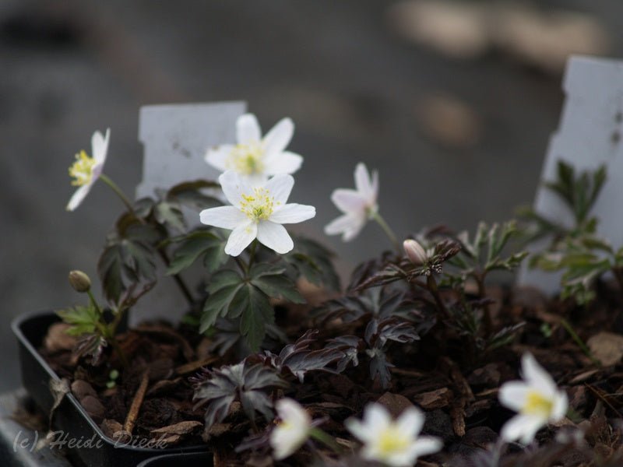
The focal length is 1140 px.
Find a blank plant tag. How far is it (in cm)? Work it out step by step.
Location: (178, 166)
Edges: (152, 318), (191, 103)
Apparent size = √((191 − 152)² + (318 − 103)²) = 219 px
Real size ≈ 7.9 cm
Distance from the camera = focal length × real size / apparent size = 1140 × 7.9 / 219 = 41.1 cm
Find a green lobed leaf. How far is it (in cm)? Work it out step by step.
Location: (253, 314)
Edges: (248, 283), (258, 349)
Apparent size = √((258 − 248)² + (349 − 283)²) = 67 px
Real size ≈ 2.0 cm
Distance from the camera = focal length × real size / apparent size = 1140 × 2.0 / 67 = 34.0 cm
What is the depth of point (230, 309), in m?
0.344
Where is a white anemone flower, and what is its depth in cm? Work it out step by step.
Location: (257, 212)
Edges: (201, 212), (315, 214)
Apparent size = √((315 − 201)² + (214 − 212)²) = 114 px
Real size ≈ 3.4 cm
Distance from the camera = focal length × real size / apparent size = 1140 × 3.4 / 114 = 34.0 cm
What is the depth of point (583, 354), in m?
0.388
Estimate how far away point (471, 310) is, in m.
0.372
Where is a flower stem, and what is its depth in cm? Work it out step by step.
Location: (143, 222)
Edges: (103, 173), (193, 303)
Apparent size = √((193 − 103)² + (303 − 173)²) = 158 px
Real size ≈ 5.4 cm
Distance from the camera = focal length × real size / apparent size = 1140 × 5.4 / 158 = 39.0 cm
